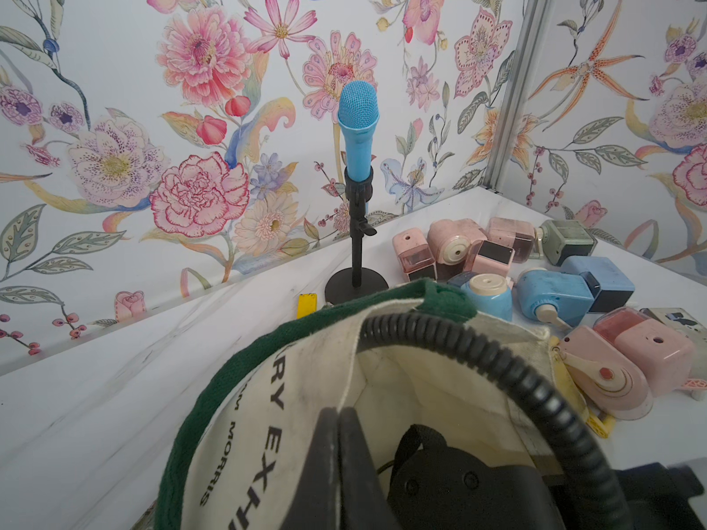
1. What distance is the spot at column 250, row 271 from the camera at?
(1) 59 cm
(2) 87 cm
(1)
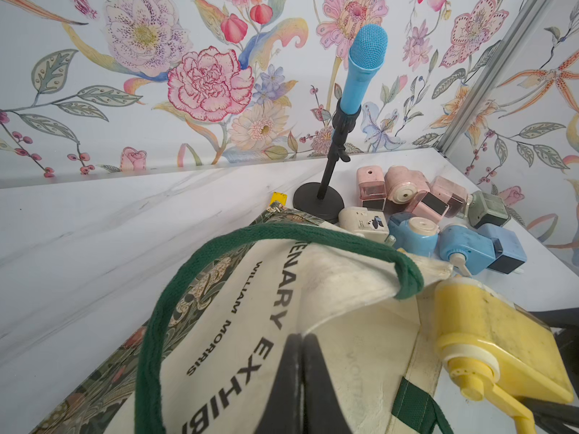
2. What distance is the spot at column 265, row 139 from the camera at?
(1) 120 cm
(2) 58 cm
(2)
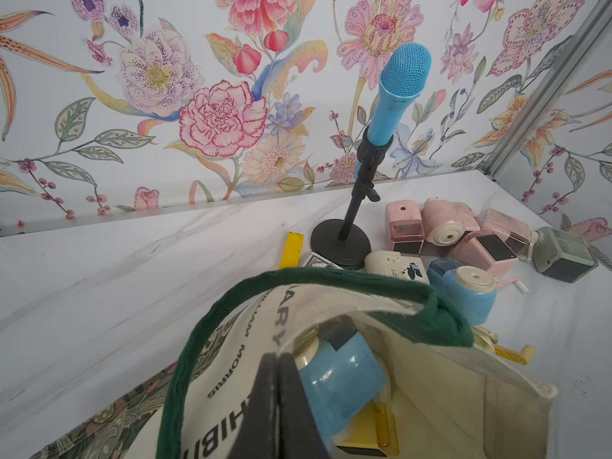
3. What distance is the spot at column 270, row 187 from the camera at?
(1) 110 cm
(2) 30 cm
(3) 57 cm
(3)
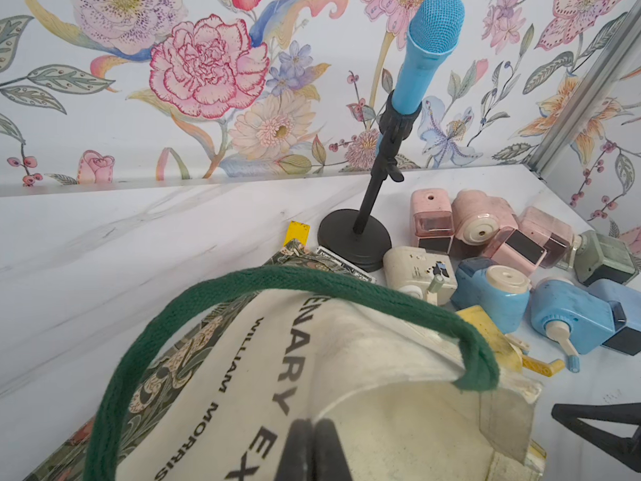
4. What distance is the spot at column 51, row 42 from the camera at?
(1) 77 cm
(2) 40 cm
(2)
